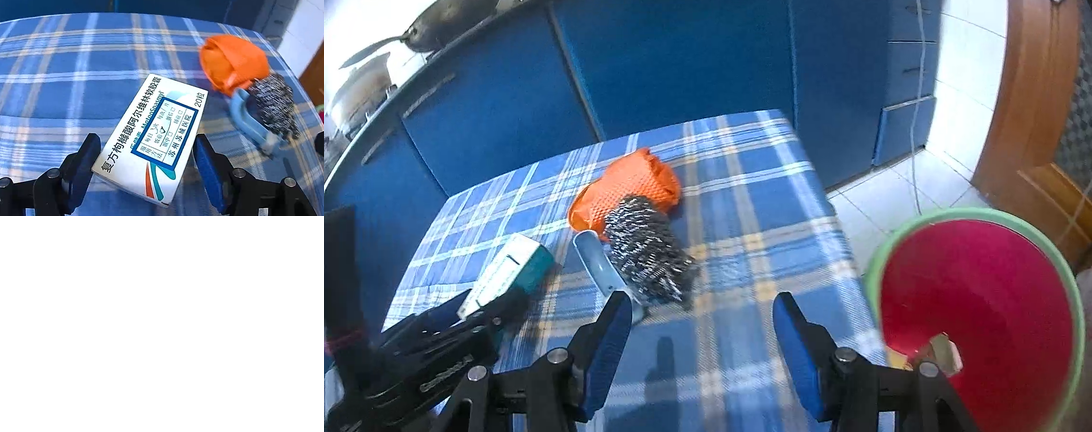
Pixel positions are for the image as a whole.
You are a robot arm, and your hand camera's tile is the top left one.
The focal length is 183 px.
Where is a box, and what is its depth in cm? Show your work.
Location: (152, 138)
Edges: (120, 120), (190, 151)
Apparent size = √((190 - 120)² + (151 - 120)²) = 77 px
Real size ≈ 4.9 cm
Distance = focal length · real size / apparent size = 183 · 4.9 / 77 = 11.6 cm
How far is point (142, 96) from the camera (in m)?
0.130
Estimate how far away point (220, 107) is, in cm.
17.0
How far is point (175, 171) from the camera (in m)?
0.097
